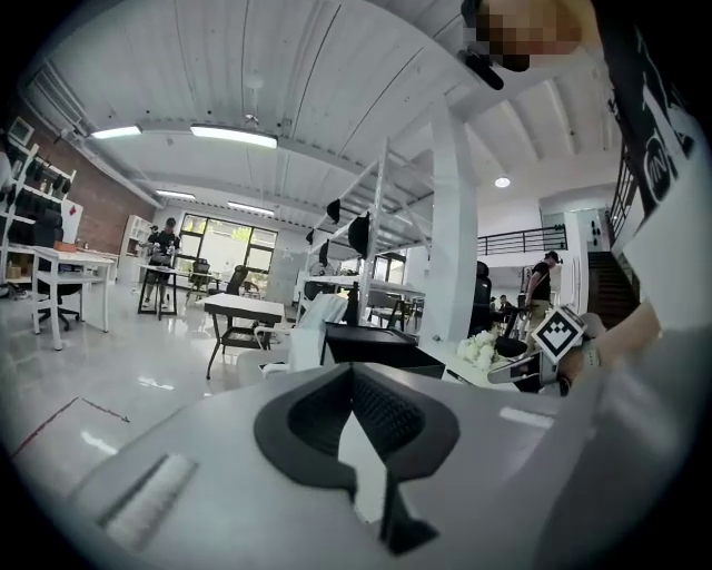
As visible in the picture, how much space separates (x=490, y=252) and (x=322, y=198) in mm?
6717

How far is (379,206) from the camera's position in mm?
921

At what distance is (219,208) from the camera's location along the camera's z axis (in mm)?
4060

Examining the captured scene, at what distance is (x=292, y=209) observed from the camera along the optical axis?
170.00 inches

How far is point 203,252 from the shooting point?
3.911 meters

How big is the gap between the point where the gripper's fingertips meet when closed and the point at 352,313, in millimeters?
768

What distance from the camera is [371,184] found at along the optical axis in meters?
1.365

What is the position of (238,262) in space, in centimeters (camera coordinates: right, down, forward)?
(-328.5, -56.6, 434.7)

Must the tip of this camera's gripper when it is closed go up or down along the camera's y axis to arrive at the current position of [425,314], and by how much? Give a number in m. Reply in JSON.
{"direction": "down", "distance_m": 0.159}

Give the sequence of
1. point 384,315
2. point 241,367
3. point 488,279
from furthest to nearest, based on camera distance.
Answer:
point 384,315, point 488,279, point 241,367

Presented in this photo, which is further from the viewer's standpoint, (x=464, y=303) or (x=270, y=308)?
(x=270, y=308)

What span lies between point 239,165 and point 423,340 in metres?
4.079

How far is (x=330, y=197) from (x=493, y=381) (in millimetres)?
4166

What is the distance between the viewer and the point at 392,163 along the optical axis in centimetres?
104.6

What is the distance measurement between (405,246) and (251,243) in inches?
178.87

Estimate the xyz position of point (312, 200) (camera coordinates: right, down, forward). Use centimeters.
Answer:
(-99.8, -205.2, 396.6)

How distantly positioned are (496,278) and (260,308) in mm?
7950

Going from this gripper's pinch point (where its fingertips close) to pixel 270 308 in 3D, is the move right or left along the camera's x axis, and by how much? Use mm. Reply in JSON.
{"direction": "left", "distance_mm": 747}

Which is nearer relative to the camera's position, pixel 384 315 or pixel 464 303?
pixel 464 303

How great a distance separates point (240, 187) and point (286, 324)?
11.299ft

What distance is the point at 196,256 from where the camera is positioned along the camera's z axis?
390.8 cm

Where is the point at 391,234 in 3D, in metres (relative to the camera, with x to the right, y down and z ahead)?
(0.336, -0.401, 1.371)

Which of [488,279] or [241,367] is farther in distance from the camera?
[488,279]

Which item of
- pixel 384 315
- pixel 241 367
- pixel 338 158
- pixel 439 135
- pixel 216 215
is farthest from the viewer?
pixel 216 215

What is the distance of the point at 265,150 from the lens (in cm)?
222.5

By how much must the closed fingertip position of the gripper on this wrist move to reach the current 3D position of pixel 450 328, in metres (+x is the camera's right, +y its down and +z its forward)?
(0.553, 0.217, 0.747)

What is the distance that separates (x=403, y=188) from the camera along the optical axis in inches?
52.67
